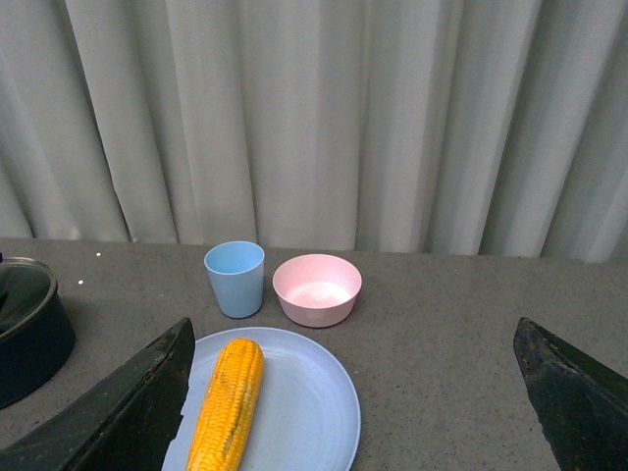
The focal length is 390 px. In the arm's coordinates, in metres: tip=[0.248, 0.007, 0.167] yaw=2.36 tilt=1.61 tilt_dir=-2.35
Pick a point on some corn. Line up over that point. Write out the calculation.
Corn: pixel (223, 426)
Going straight down, the gripper lands: below the picture
Offset right in the picture ≈ -0.093 m
Offset up in the picture ≈ 0.145 m
Picture right, in the arm's axes = (cos(yaw), sin(yaw)) = (cos(2.36), sin(2.36)) = (-0.710, 0.704)
Picture up, in the arm's axes = (-sin(yaw), cos(yaw)) = (-0.704, -0.710)
Move = offset right × picture right + offset up × picture up = -0.093 × (-0.710, 0.704) + 0.145 × (-0.704, -0.710) = (-0.036, -0.168) m
Target = tip + move = (0.248, 0.007) + (-0.036, -0.168) = (0.212, -0.161) m
Length of the move = √((-0.036)² + (-0.168)²) = 0.172 m
Lined up already (within 0.02 m)? 0.172 ≥ 0.02, so no
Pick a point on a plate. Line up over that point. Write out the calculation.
Plate: pixel (306, 421)
Going straight down, the gripper lands: below the picture
Offset right in the picture ≈ -0.023 m
Offset up in the picture ≈ 0.183 m
Picture right, in the arm's axes = (cos(yaw), sin(yaw)) = (cos(2.36), sin(2.36)) = (-0.710, 0.704)
Picture up, in the arm's axes = (-sin(yaw), cos(yaw)) = (-0.704, -0.710)
Move = offset right × picture right + offset up × picture up = -0.023 × (-0.710, 0.704) + 0.183 × (-0.704, -0.710) = (-0.113, -0.146) m
Target = tip + move = (0.248, 0.007) + (-0.113, -0.146) = (0.135, -0.139) m
Length of the move = √((-0.113)² + (-0.146)²) = 0.185 m
Lined up already (within 0.02 m)? 0.185 ≥ 0.02, so no
